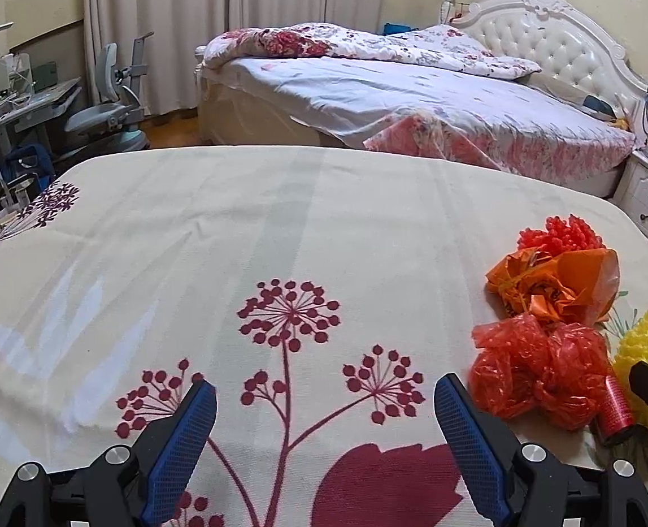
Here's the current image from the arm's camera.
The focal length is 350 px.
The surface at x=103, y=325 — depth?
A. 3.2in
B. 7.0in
B
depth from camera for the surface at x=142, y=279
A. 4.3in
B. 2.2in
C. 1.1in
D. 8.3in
D
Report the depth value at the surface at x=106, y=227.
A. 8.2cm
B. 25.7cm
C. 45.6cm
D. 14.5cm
B
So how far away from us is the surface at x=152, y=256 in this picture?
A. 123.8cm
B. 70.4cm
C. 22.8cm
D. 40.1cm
C
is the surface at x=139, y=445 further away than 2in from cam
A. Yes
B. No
A
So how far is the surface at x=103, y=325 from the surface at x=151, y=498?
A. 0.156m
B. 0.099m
A
